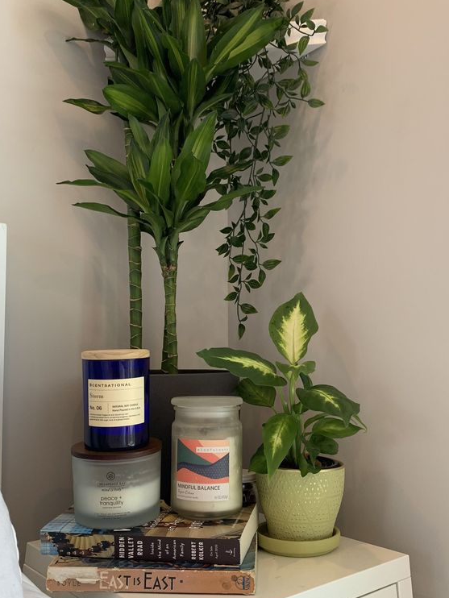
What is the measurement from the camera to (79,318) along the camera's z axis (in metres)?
1.22

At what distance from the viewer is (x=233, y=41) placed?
3.45 feet

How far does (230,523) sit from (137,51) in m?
0.77

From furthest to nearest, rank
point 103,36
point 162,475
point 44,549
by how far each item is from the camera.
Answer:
point 103,36 > point 162,475 > point 44,549

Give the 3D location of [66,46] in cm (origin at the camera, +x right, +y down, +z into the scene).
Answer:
(-31, -49, 122)

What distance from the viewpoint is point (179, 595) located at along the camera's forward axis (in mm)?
777

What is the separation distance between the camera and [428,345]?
104 cm

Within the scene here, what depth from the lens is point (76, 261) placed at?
48.2 inches

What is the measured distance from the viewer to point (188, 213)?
3.52 ft

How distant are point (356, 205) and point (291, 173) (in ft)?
0.65

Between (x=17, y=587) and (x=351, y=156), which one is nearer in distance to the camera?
(x=17, y=587)

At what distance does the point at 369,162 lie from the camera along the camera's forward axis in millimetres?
1138

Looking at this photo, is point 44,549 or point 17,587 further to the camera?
point 44,549

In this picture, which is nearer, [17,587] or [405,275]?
[17,587]

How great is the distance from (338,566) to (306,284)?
0.55 meters

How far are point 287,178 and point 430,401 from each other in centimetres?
54

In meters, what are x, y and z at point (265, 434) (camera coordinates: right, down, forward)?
(0.06, 0.19, 0.89)

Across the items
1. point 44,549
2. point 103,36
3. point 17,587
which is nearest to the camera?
point 17,587

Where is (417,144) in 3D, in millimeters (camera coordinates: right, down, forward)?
(322, -258, 1061)

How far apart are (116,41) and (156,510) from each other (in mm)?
789

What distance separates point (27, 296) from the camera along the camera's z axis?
115cm

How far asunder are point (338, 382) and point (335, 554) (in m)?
0.33

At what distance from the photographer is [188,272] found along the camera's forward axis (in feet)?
4.64
